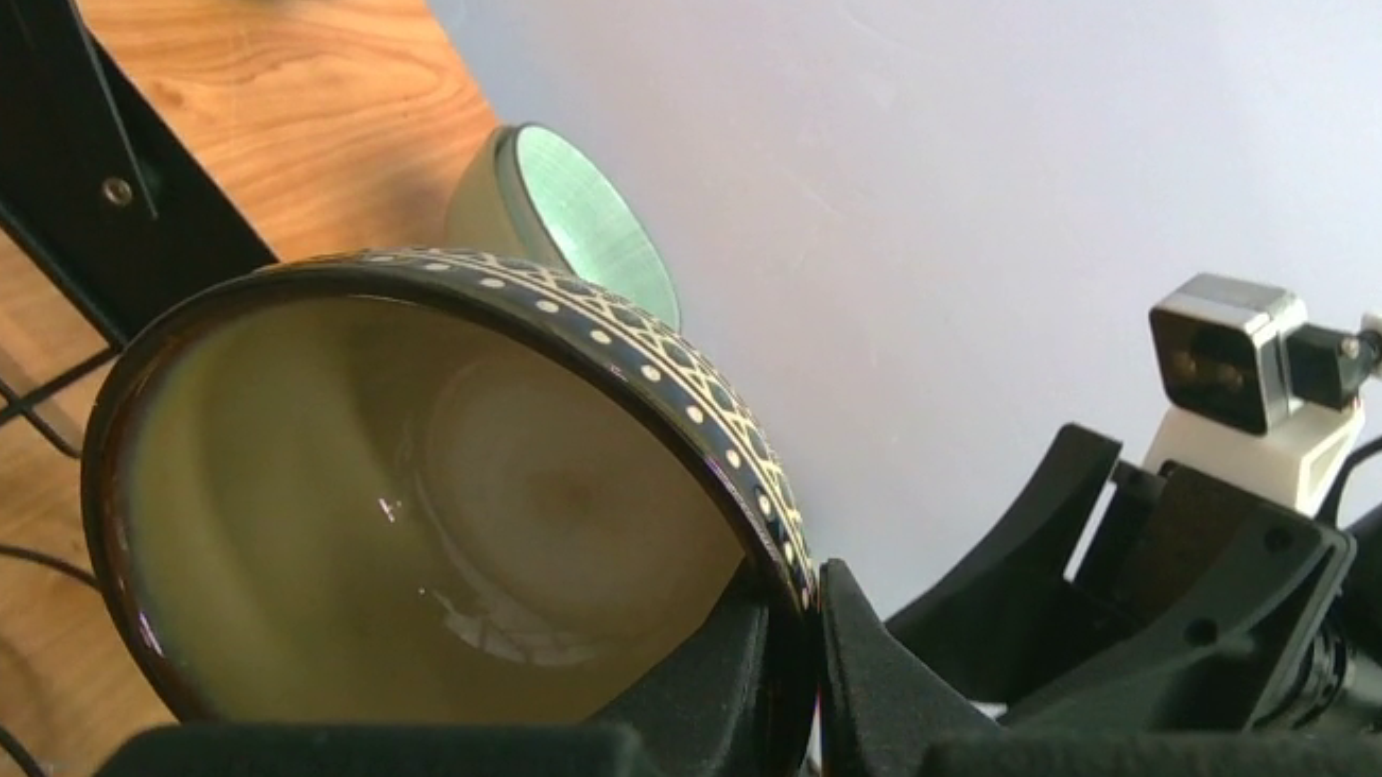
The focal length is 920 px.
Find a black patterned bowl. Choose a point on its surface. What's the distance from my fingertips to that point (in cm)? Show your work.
Where the fingertips would meet: pixel (795, 573), depth ≈ 14.9 cm
Black patterned bowl: pixel (436, 487), depth ≈ 16.5 cm
Forward = object depth - fingertip depth = 16.5 - 14.9 = 1.6 cm
Right of the fingertips ≈ -6.5 cm
Down from the fingertips ≈ -1.3 cm
Straight-line distance = √(forward² + right² + down²) = √(1.6² + (-6.5)² + (-1.3)²) = 6.8 cm
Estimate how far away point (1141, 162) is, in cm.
60.3
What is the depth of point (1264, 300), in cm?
27.5
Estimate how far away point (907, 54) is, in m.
0.581
